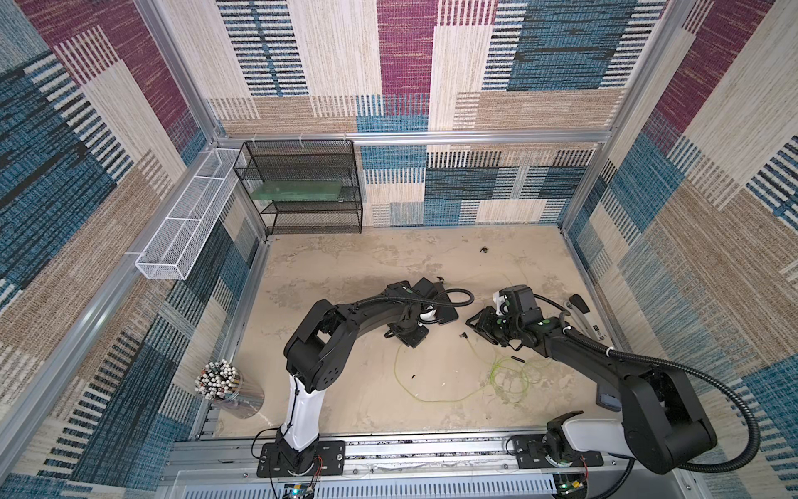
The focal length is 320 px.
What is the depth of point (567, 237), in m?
1.260
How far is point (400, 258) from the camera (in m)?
1.150
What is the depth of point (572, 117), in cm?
93.8
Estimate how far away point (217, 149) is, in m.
0.940
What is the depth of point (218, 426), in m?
0.803
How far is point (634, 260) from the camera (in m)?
0.911
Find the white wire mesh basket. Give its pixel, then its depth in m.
(198, 219), 0.727 m
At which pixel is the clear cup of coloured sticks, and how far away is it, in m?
(219, 382), 0.683 m
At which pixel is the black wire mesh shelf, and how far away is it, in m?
(303, 186), 1.083 m
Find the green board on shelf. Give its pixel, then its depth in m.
(261, 190), 1.031 m
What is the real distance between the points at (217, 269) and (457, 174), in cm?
83.7
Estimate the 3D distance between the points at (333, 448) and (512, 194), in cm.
99.0
